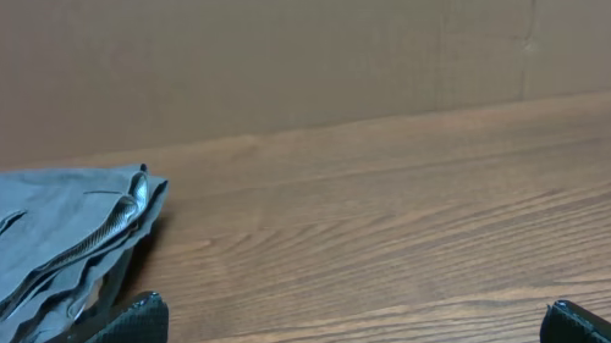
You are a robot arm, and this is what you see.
Which side would I find the grey cloth at (56, 221) on relative to my fingers, left or right?
I'm going with left.
Along the gripper's pointing direction, how far is the fingertip plane from the grey cloth at (56, 221), in millimeters? Roughly is fine.
Approximately 185 millimetres.
